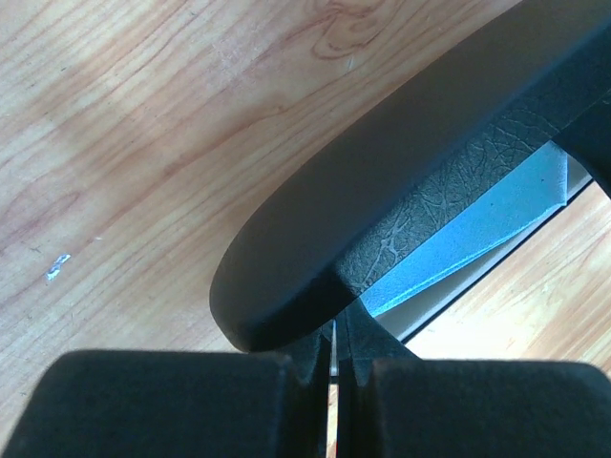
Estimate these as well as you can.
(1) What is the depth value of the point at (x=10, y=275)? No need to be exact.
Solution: 119 millimetres
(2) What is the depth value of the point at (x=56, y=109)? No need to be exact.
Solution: 109 millimetres
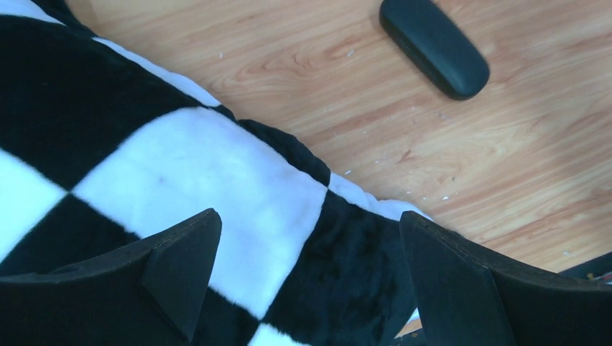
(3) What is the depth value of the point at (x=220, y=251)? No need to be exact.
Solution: 206 millimetres
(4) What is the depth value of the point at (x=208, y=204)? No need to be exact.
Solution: 214 millimetres
